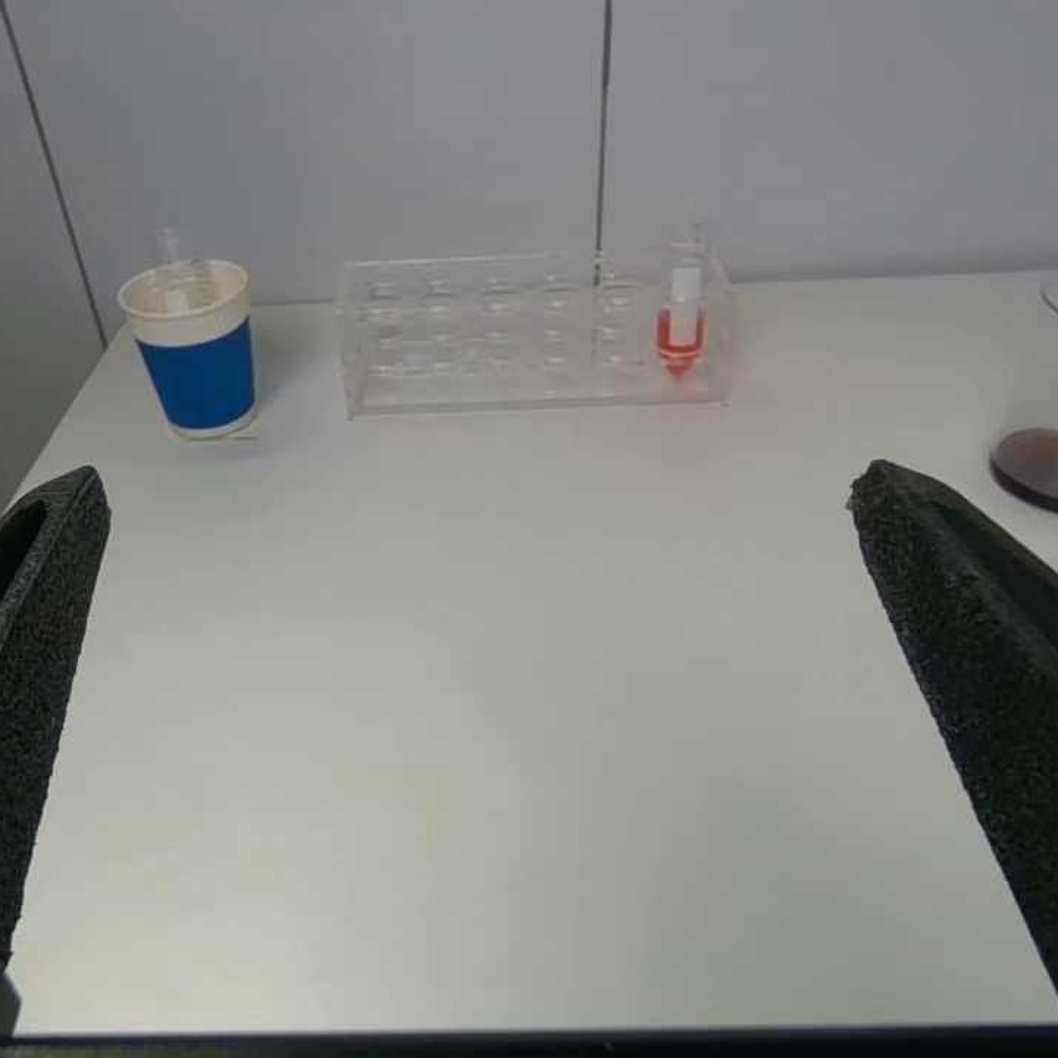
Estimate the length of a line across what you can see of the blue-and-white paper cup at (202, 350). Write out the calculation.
Physical span ≈ 6.4 cm
Endpoints: (144, 359), (250, 343)
Apparent span = √((250 − 144)² + (359 − 343)²) = 107 px
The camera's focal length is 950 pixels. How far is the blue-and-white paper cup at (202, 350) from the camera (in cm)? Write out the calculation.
Distance from the camera = focal length × physical span / apparent span = 950 × 6.4 / 107 = 56.8 cm
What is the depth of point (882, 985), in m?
0.315
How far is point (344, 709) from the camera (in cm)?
42.6
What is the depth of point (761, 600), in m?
0.460
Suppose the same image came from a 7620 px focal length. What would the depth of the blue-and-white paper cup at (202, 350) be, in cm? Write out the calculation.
Distance from the camera = focal length × physical span / apparent span = 7620 × 6.4 / 107 = 455.8 cm
